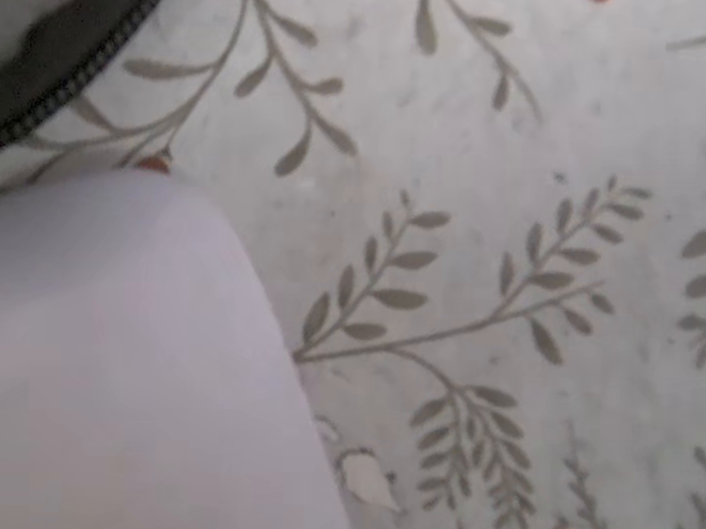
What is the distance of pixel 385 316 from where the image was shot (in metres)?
0.11

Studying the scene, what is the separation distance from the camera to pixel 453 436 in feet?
0.36

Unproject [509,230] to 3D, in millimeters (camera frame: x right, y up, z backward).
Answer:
(22, 5, -116)

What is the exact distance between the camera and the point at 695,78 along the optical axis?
128mm

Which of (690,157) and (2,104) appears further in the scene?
(690,157)

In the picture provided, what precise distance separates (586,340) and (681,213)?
24 mm

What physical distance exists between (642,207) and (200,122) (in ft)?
0.23

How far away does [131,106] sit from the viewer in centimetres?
10.0

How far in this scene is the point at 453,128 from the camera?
0.379 ft

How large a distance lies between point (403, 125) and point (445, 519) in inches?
2.23

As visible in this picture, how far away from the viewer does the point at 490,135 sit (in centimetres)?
11.7

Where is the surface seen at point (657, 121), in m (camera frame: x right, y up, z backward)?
(0.044, 0.021, -0.125)

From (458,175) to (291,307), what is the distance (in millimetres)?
33

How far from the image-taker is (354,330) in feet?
0.35

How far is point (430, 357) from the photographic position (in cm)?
11.0

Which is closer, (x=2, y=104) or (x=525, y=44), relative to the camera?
(x=2, y=104)

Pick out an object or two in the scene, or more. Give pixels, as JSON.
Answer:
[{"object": "mouse", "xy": [89, 431]}]

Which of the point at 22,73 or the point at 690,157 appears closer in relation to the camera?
the point at 22,73
